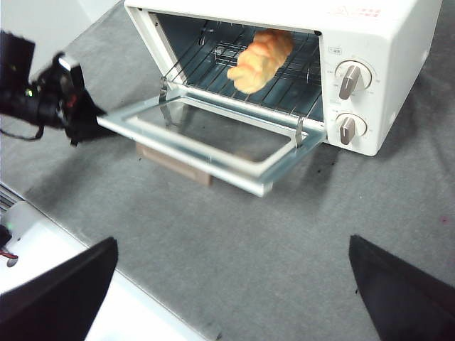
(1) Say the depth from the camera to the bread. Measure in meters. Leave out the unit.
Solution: 0.415
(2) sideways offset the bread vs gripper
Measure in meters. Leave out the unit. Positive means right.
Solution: 0.046
